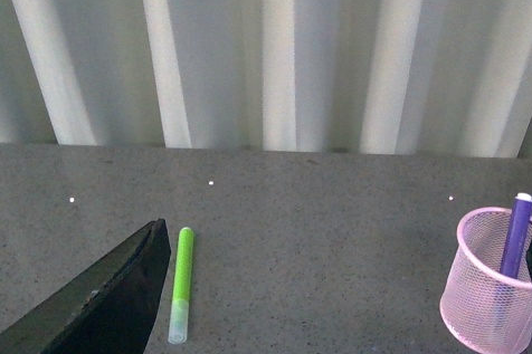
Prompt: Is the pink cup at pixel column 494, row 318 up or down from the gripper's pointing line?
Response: down

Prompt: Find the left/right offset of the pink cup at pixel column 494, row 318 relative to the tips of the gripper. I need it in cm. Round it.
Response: 15 centimetres to the right

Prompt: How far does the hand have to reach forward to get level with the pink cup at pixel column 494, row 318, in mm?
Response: around 164 millimetres

